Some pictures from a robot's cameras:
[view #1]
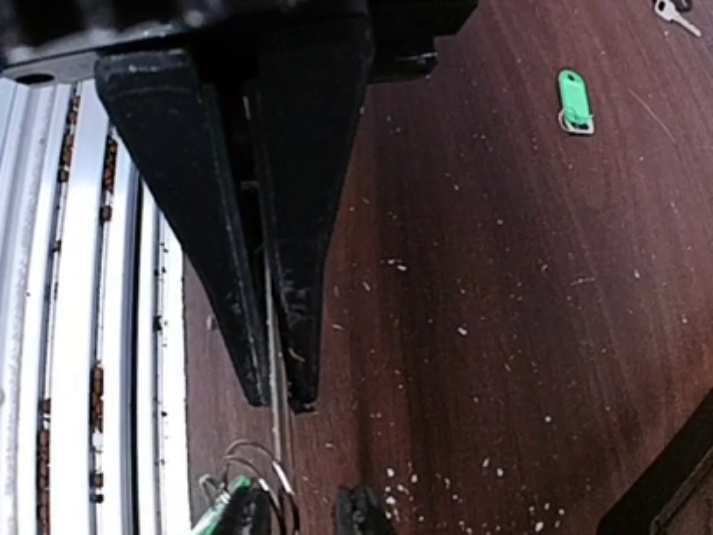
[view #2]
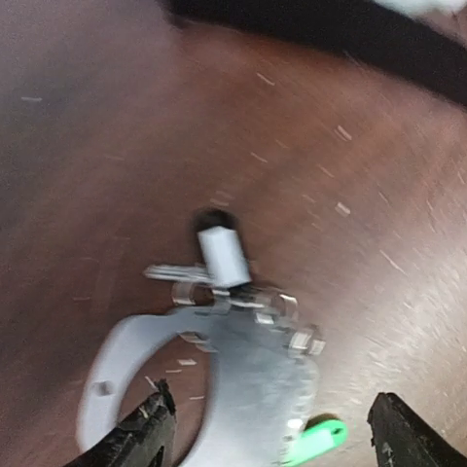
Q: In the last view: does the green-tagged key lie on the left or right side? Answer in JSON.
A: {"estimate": "right"}
